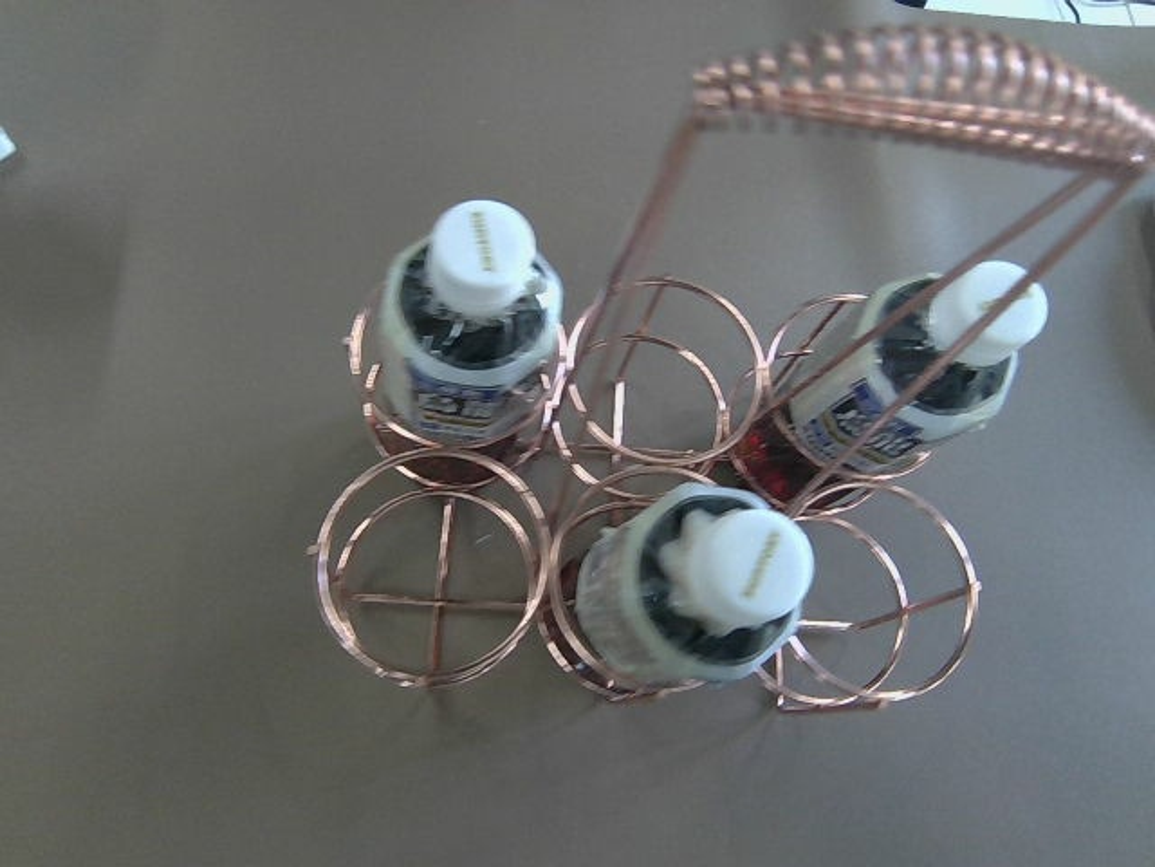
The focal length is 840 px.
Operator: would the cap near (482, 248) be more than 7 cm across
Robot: Nope
